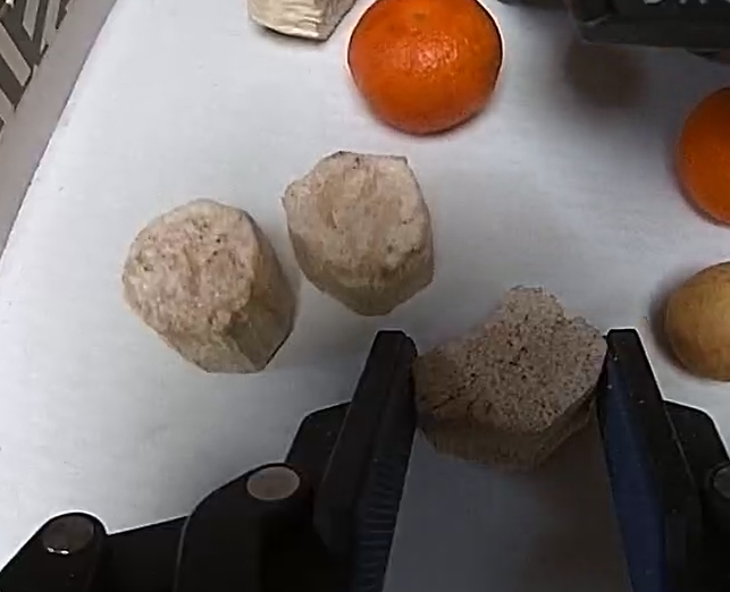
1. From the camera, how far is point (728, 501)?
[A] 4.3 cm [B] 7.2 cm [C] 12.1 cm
[B] 7.2 cm
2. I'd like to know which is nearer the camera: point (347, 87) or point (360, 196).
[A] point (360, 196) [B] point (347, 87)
[A] point (360, 196)
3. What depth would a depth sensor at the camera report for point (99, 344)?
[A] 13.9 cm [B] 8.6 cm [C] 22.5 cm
[A] 13.9 cm
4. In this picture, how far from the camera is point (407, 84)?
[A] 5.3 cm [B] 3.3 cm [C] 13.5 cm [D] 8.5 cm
[C] 13.5 cm
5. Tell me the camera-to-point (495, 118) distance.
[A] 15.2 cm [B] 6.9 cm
[A] 15.2 cm
